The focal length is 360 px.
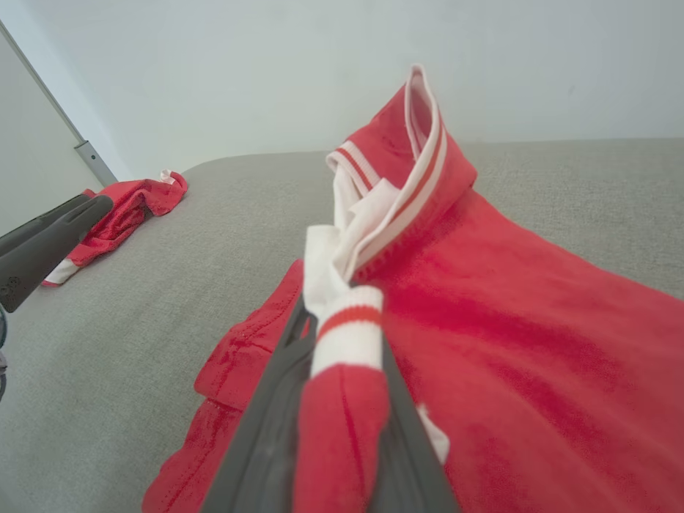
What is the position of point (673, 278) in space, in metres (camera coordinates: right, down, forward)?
(0.180, 0.012, 0.190)

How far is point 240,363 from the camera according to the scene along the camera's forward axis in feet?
0.677

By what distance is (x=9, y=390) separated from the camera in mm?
308

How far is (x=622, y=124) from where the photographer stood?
0.430 meters

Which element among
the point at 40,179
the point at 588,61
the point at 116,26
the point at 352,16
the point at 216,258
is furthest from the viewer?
the point at 40,179

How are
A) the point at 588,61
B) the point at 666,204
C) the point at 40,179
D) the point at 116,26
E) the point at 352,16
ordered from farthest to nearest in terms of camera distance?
the point at 40,179 → the point at 116,26 → the point at 352,16 → the point at 588,61 → the point at 666,204

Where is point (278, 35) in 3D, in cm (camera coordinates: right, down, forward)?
(-10.3, -35.7, 57.6)

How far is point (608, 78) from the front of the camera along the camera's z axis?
40.7 centimetres

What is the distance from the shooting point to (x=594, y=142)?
1.068 ft

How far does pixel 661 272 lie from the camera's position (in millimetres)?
195

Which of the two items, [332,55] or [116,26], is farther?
[116,26]

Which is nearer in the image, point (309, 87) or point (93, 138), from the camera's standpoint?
point (309, 87)

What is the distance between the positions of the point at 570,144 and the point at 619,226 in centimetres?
13.9

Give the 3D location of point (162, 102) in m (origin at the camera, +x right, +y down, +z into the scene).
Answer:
(-0.408, -0.349, 0.811)

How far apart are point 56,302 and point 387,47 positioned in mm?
526

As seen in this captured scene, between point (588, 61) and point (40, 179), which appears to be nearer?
point (588, 61)

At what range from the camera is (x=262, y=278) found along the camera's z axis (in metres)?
0.290

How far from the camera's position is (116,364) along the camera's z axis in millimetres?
279

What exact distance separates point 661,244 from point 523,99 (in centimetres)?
32.9

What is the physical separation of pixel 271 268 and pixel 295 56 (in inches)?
17.53

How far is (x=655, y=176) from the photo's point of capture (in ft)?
0.852

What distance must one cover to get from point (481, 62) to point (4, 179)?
101.8 cm

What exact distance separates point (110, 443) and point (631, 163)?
0.432 metres
